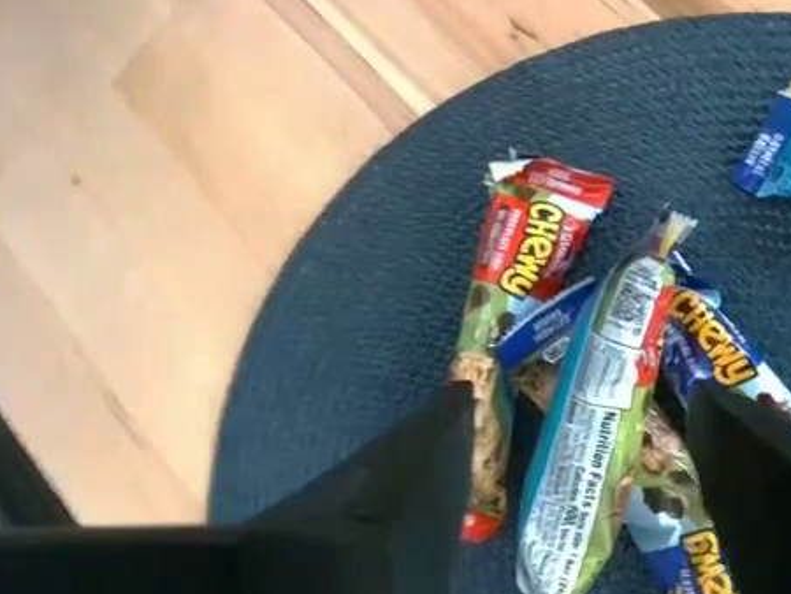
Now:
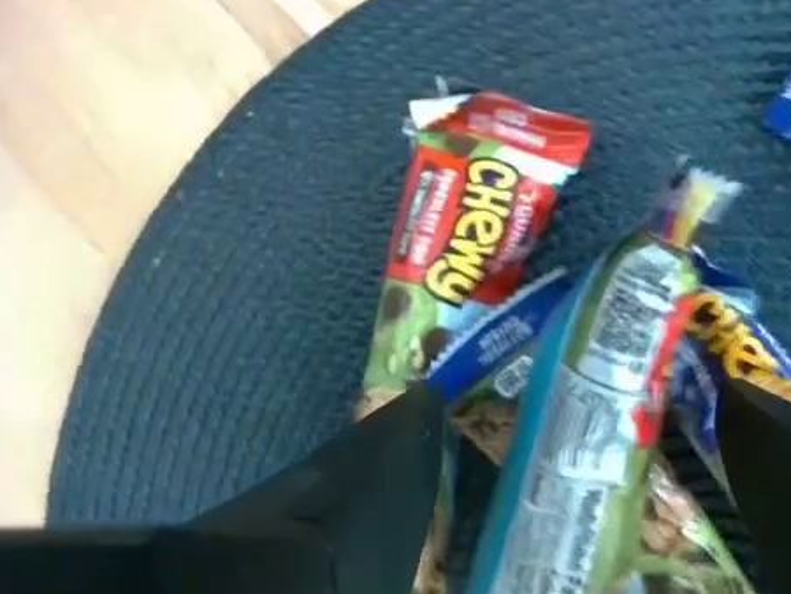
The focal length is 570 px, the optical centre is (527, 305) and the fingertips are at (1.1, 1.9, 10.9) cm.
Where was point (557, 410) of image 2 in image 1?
[588, 359]
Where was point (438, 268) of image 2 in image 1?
[508, 273]
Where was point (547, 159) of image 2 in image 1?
[582, 202]
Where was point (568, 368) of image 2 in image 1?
[594, 332]
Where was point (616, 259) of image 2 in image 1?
[623, 266]
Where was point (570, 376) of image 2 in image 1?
[595, 338]
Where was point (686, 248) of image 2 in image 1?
[667, 259]
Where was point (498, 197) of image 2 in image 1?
[549, 228]
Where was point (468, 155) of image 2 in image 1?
[529, 199]
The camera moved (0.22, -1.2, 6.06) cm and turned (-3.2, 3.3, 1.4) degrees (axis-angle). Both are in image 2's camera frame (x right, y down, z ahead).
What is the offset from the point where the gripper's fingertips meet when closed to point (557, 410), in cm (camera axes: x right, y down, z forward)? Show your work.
In image 1: (588, 359)
Lens distortion: small
Without the rotation = (588, 359) rotated by (3.2, -3.3, -1.4) degrees = (556, 326)
Disparity in y = 326 − 410 = -84 px
Pixels from centre = 326 − 305 = 21 px
Depth = (focal length × move down − pixels from centre × move ahead) ÷ disparity = (570 × (-1.2) − 21 × 6.06) ÷ (-84) = (-684 − 127.26) ÷ (-84) = -811.26 ÷ (-84) = 9.7 cm
Right of the camera = (x − centre x) × depth ÷ focal length = (557 − 527) × 9.7 ÷ 570 = 0.5 cm
Down from the camera = (y − centre y) × depth ÷ focal length = (410 − 305) × 9.7 ÷ 570 = 1.8 cm
From the fingertips = (right, down, depth) − fingertips = (0.5, 1.8, 9.7) − (1.1, 1.9, 10.9) = (-0.6, -0.1, -1.2) cm
Between the fingers? yes
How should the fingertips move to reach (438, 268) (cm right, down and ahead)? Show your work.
In image 1: (508, 273)
Lens distortion: small
Without the rotation = (508, 273) rotated by (3.2, -3.3, -1.4) degrees = (474, 242)
Disparity in x = 474 − 438 = 36 px
Pixels from centre = 474 − 527 = -53 px
Depth = (focal length × move right − pixels from centre × move ahead) ÷ disparity = (570 × 0.22 − (-53) × 6.06) ÷ 36 = (125.4 − (-321.18)) ÷ 36 = 446.58 ÷ 36 = 12.4 cm
Right of the camera = (x − centre x) × depth ÷ focal length = (438 − 527) × 12.4 ÷ 570 = -1.9 cm
Down from the camera = (y − centre y) × depth ÷ focal length = (268 − 305) × 12.4 ÷ 570 = -0.8 cm
From the fingertips = (right, down, depth) − fingertips = (-1.9, -0.8, 12.4) − (1.1, 1.9, 10.9) = (-3.0, -2.7, 1.5) cm
Between the fingers? no
